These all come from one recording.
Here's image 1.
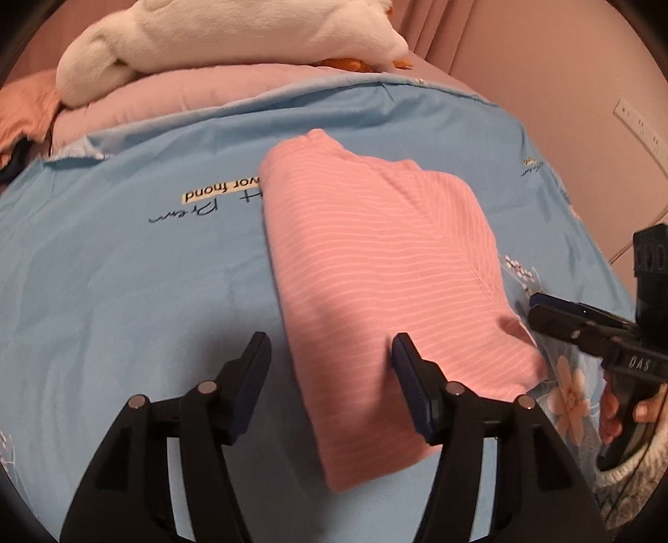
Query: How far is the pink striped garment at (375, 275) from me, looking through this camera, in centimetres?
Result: 13.4 cm
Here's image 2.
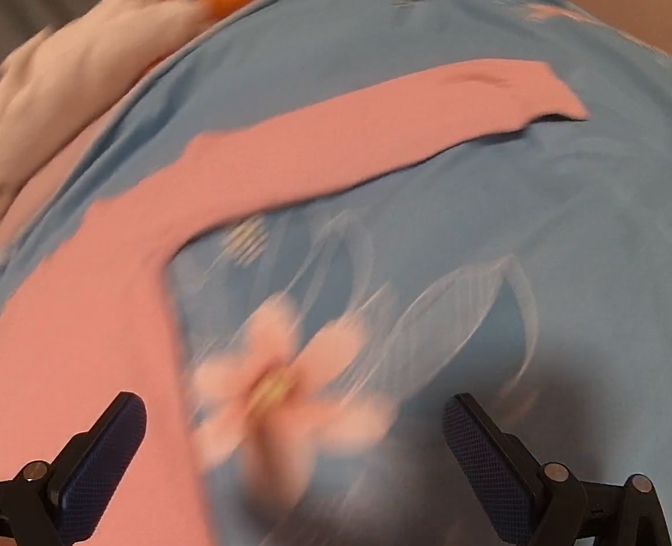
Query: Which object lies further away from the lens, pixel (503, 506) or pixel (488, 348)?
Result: pixel (488, 348)
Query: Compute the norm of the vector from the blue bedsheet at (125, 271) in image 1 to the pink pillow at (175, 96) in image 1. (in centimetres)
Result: 21.8 cm
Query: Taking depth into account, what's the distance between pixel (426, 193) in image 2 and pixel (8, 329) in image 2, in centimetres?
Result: 47.2 cm
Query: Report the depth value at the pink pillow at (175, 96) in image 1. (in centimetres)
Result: 19.7 cm
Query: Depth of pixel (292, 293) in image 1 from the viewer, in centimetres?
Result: 13.4 cm
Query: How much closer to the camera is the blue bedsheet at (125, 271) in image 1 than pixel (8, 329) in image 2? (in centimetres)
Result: 16.8 cm
